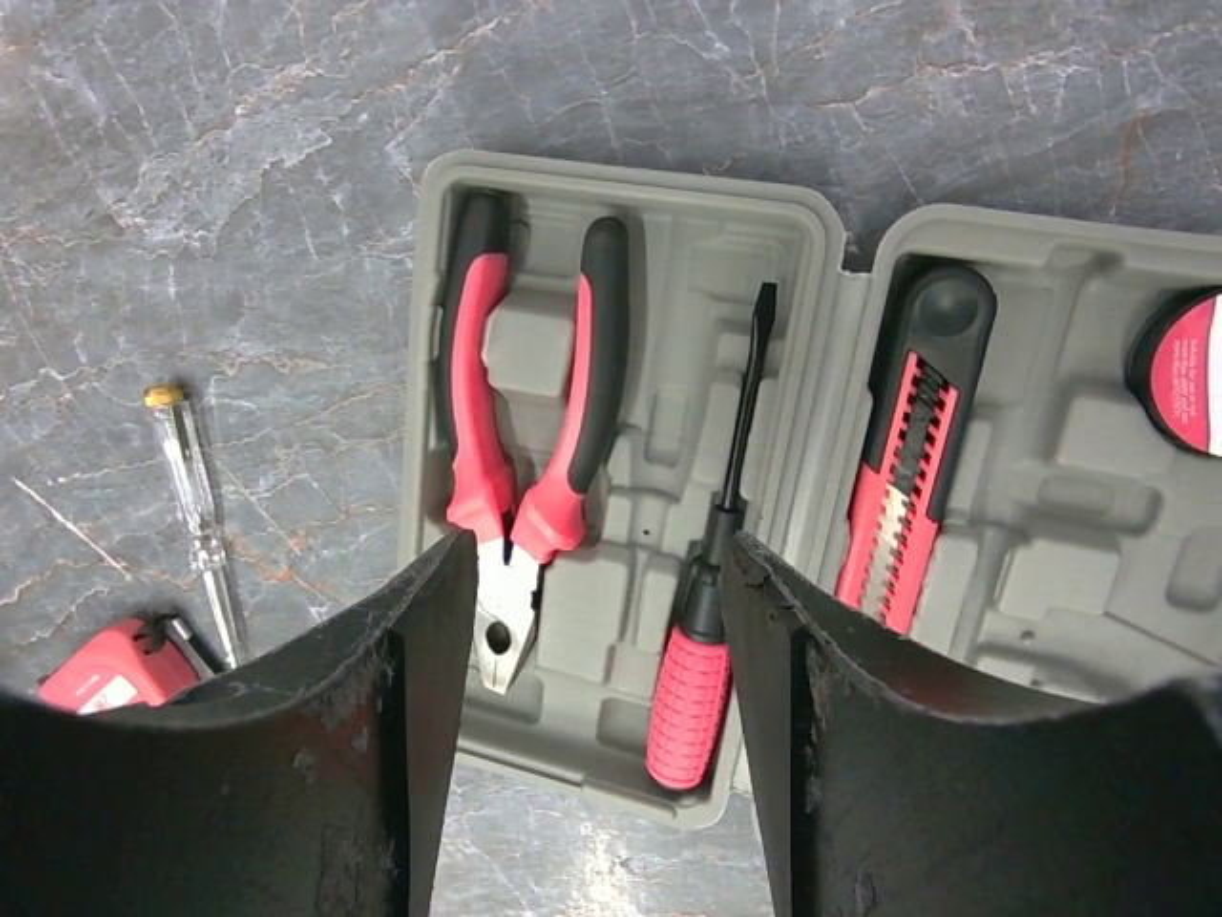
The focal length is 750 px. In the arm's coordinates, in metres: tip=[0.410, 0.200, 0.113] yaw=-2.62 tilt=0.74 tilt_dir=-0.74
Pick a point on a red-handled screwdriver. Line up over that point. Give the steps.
Red-handled screwdriver: at (692, 669)
Going straight down, the gripper lands at: (673, 465)
Gap right in the picture ≈ 0.009 m
Gap up in the picture ≈ -0.061 m
Picture right, in the arm's axes = (cos(yaw), sin(yaw)) = (cos(-2.62), sin(-2.62)) = (-0.867, -0.498)
Picture up, in the arm's axes = (-sin(yaw), cos(yaw)) = (0.498, -0.867)
Move = gap right * picture right + gap up * picture up = 0.009 * (-0.867, -0.498) + (-0.061) * (0.498, -0.867) = (-0.038, 0.048) m
Target = tip + move = (0.410, 0.200) + (-0.038, 0.048) = (0.372, 0.248) m
Distance to move = sqrt((-0.038)^2 + 0.048^2) = 0.061 m
Lined up to begin with (within 0.02 m)? 0.061 >= 0.02, so no
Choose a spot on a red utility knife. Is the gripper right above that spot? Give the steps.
Red utility knife: at (898, 478)
Going straight down, the gripper lands at: (673, 465)
Gap right in the picture ≈ 0.065 m
Gap up in the picture ≈ 0.001 m
Picture right, in the arm's axes = (cos(yaw), sin(yaw)) = (cos(-2.62), sin(-2.62)) = (-0.867, -0.498)
Picture up, in the arm's axes = (-sin(yaw), cos(yaw)) = (0.498, -0.867)
Move = gap right * picture right + gap up * picture up = 0.065 * (-0.867, -0.498) + 0.001 * (0.498, -0.867) = (-0.056, -0.033) m
Target = tip + move = (0.410, 0.200) + (-0.056, -0.033) = (0.354, 0.167) m
Distance to move = sqrt((-0.056)^2 + (-0.033)^2) = 0.065 m
Lined up (within 0.02 m)? 0.065 >= 0.02, so no
